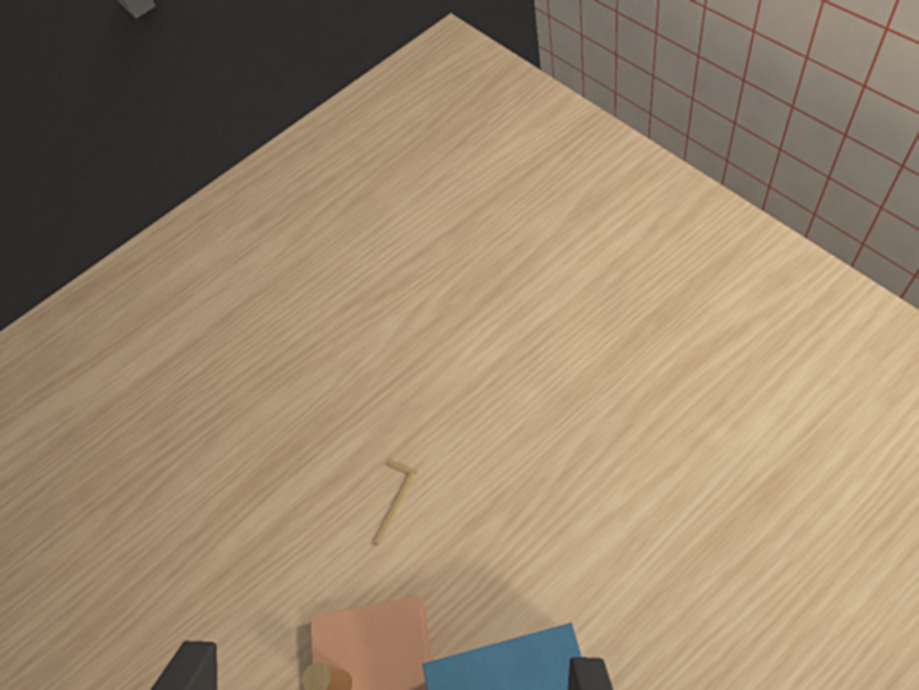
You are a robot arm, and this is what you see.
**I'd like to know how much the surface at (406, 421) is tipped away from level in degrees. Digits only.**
0

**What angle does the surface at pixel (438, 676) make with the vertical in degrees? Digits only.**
90

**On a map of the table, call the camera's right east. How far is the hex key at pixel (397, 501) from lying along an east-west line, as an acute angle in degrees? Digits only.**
64

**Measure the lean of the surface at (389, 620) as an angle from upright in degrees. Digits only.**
90

